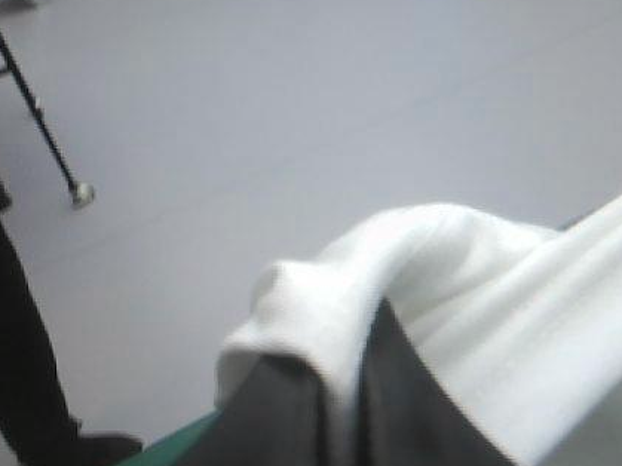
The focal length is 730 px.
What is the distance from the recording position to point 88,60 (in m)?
3.445

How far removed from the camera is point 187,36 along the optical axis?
344.7 cm

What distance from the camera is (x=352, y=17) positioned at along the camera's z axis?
3.245m

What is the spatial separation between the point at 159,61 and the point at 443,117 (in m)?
1.443

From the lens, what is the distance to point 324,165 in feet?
7.998

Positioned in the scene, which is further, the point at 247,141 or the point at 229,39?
the point at 229,39

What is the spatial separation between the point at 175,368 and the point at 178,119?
123.7cm

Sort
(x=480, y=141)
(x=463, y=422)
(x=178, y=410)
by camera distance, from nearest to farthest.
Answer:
1. (x=463, y=422)
2. (x=178, y=410)
3. (x=480, y=141)

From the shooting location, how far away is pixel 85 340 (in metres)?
2.069

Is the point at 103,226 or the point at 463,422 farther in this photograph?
the point at 103,226

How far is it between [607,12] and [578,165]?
1.016 m

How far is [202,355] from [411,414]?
1896mm

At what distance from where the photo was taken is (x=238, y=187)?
244.3 cm

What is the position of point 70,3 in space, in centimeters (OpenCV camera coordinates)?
(-133.6, -127.8, 404.3)

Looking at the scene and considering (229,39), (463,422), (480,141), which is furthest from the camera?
(229,39)

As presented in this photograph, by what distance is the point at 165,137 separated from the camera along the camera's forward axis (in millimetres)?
2789

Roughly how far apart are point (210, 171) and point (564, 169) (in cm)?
117.2

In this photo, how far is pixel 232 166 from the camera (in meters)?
2.536

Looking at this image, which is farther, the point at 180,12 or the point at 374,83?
the point at 180,12

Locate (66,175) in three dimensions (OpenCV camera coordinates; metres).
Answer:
(-0.851, -0.202, 2.590)

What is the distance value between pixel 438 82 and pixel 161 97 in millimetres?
1156

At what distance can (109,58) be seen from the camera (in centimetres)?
341.5

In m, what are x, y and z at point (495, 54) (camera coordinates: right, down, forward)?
(0.712, -0.691, 2.766)
